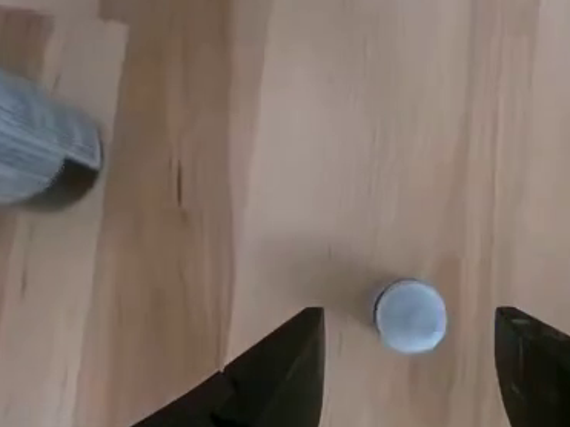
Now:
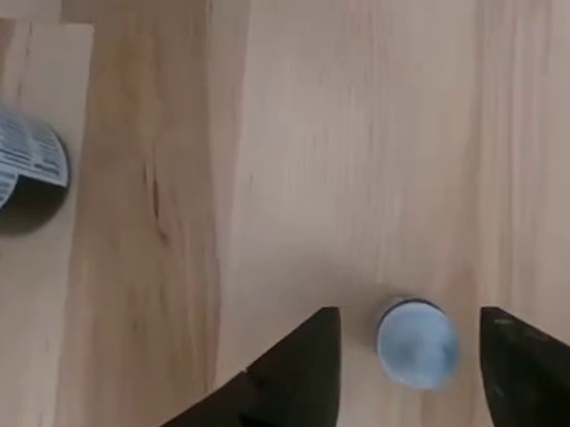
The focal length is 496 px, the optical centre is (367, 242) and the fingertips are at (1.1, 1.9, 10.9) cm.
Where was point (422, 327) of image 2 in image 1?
[415, 303]
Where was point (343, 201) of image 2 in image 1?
[347, 194]
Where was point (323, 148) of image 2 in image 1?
[330, 145]
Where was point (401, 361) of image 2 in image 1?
[396, 332]
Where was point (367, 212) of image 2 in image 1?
[368, 204]
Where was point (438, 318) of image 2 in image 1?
[429, 296]
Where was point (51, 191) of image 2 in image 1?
[86, 171]
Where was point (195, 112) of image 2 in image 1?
[218, 108]
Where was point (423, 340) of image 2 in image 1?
[415, 314]
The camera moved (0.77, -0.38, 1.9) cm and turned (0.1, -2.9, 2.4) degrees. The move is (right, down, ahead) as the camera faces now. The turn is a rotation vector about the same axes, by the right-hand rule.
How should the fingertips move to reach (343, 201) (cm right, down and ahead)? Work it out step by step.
Match in image 1: (347, 194)
Lens distortion: small
With the camera's turn undone = (347, 194) rotated by (-0.1, 2.9, -2.4) degrees = (370, 195)
Shift in x = 370 - 343 = 27 px
Pixels from centre = 370 - 367 = 3 px
Depth = (focal length · move right - pixels from centre · move ahead) / shift = (496 · 0.77 - 3 · 1.9) / 27 = (381.92 - 5.7) / 27 = 376.22 / 27 = 13.9 cm
Right of the camera = (x - centre x) · depth / focal length = (343 - 367) · 13.9 / 496 = -0.7 cm
Down from the camera = (y - centre y) · depth / focal length = (201 - 242) · 13.9 / 496 = -1.1 cm
From the fingertips = (right, down, depth) - fingertips = (-0.7, -1.1, 13.9) - (1.1, 1.9, 10.9) = (-1.8, -3.0, 3.0) cm
Between the fingers? no
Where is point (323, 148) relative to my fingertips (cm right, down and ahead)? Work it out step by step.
Match in image 1: (330, 145)
Lens distortion: small
With the camera's turn undone = (330, 145) rotated by (-0.1, 2.9, -2.4) degrees = (351, 147)
Shift in x = 351 - 323 = 28 px
Pixels from centre = 351 - 367 = -16 px
Depth = (focal length · move right - pixels from centre · move ahead) / shift = (496 · 0.77 - (-16) · 1.9) / 28 = (381.92 - (-30.4)) / 28 = 412.32 / 28 = 14.7 cm
Right of the camera = (x - centre x) · depth / focal length = (323 - 367) · 14.7 / 496 = -1.3 cm
Down from the camera = (y - centre y) · depth / focal length = (148 - 242) · 14.7 / 496 = -2.8 cm
From the fingertips = (right, down, depth) - fingertips = (-1.3, -2.8, 14.7) - (1.1, 1.9, 10.9) = (-2.4, -4.7, 3.8) cm
Between the fingers? no
